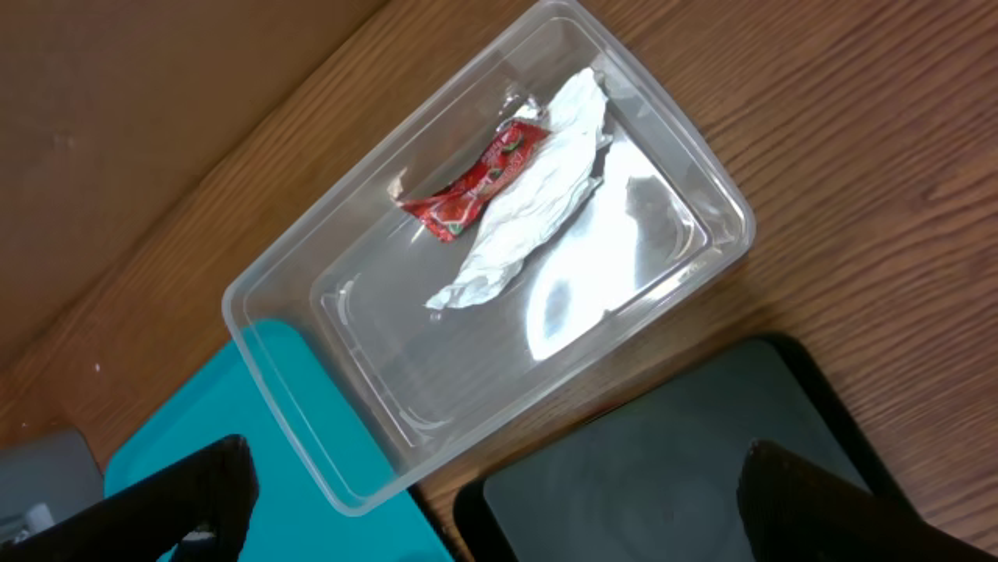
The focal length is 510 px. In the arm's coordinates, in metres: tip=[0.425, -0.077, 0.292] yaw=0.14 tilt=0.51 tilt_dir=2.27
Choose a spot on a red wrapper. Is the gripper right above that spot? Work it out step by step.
Red wrapper: pixel (445, 211)
Spot straight below the gripper: (608, 324)
Error right in the image ≈ -0.123 m
Error up in the image ≈ 0.086 m
Image right, in the arm's axes = (cos(yaw), sin(yaw)) = (cos(0.14), sin(0.14)) = (0.990, 0.140)
Image up, in the arm's axes = (-sin(yaw), cos(yaw)) = (-0.140, 0.990)
Move = error right * image right + error up * image up = -0.123 * (0.990, 0.140) + 0.086 * (-0.140, 0.990) = (-0.134, 0.068) m
Target = tip + move = (0.425, -0.077) + (-0.134, 0.068) = (0.291, -0.009) m
Length of the move = sqrt((-0.134)^2 + 0.068^2) = 0.150 m
Lined up (within 0.02 m)? 0.150 >= 0.02, so no
